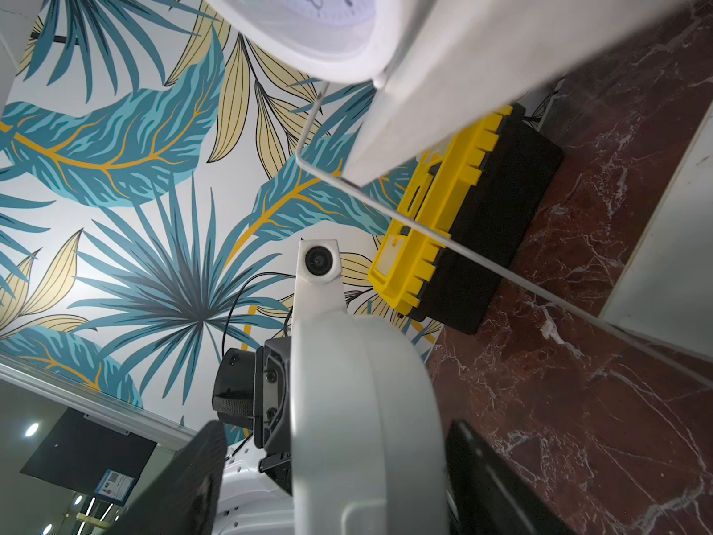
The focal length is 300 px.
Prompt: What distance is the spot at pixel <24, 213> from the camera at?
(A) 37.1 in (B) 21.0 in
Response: (B)

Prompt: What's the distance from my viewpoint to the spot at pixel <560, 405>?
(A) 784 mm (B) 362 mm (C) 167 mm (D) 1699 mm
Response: (B)

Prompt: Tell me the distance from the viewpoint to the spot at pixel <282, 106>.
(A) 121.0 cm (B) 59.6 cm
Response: (B)

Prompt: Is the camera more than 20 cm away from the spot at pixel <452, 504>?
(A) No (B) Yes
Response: (A)

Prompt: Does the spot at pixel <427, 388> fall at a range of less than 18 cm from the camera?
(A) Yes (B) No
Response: (A)

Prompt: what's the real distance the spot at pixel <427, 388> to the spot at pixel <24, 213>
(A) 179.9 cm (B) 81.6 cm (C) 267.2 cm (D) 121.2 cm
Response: (B)

